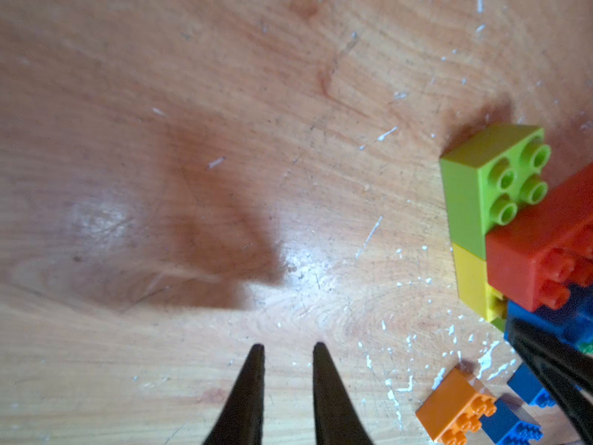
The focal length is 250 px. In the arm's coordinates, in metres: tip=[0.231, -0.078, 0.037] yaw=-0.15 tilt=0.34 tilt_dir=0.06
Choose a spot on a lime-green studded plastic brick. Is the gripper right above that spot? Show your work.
Lime-green studded plastic brick: pixel (493, 183)
Where the gripper would land: (271, 312)
Offset right in the picture: about 0.090 m
Offset up in the picture: about 0.055 m
Picture right, in the arm's axes = (cos(yaw), sin(yaw)) = (cos(-0.15), sin(-0.15)) = (0.989, -0.149)
Picture up, in the arm's axes = (-sin(yaw), cos(yaw)) = (0.149, 0.989)
Move = offset right * picture right + offset up * picture up = 0.090 * (0.989, -0.149) + 0.055 * (0.149, 0.989) = (0.097, 0.041) m
New position = tip + move = (0.231, -0.078) + (0.097, 0.041) = (0.328, -0.037) m
Distance to move = sqrt(0.097^2 + 0.041^2) = 0.105 m
Lined up (within 0.02 m)? 0.105 >= 0.02, so no
